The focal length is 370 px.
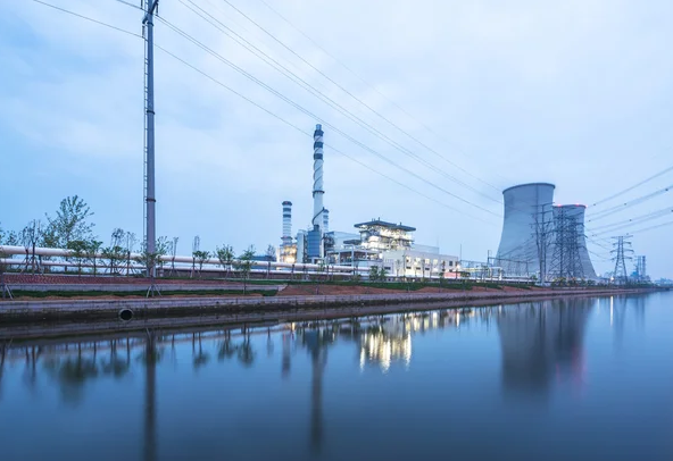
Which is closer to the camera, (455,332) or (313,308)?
(455,332)

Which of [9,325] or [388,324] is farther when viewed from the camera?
[388,324]

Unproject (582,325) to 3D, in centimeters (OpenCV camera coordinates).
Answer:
(1575, 610, 2390)

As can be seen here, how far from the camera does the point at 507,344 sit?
52.5ft

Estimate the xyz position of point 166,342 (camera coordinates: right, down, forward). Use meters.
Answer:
(-6.61, 4.37, 14.59)

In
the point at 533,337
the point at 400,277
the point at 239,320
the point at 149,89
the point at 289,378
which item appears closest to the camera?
the point at 289,378

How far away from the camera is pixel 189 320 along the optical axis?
20.4m

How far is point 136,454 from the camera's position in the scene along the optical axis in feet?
18.8

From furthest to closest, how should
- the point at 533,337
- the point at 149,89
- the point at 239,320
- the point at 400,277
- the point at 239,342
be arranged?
the point at 400,277 > the point at 149,89 > the point at 239,320 > the point at 533,337 > the point at 239,342

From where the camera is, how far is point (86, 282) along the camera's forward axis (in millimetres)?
21335

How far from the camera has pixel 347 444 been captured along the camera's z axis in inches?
242

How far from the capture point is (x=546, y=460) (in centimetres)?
564

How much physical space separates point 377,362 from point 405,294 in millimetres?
26607

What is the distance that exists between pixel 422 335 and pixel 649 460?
12520 mm

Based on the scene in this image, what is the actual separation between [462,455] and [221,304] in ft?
65.2

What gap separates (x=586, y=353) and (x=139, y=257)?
29287 millimetres

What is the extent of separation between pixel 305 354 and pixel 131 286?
13.6 m

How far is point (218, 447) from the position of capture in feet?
19.5

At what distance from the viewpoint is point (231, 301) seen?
78.6 ft

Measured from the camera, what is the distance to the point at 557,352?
46.9ft

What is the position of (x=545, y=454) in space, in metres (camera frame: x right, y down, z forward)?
(3.25, 3.51, 5.83)

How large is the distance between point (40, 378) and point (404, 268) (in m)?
72.5

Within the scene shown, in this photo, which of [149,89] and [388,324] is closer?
[388,324]
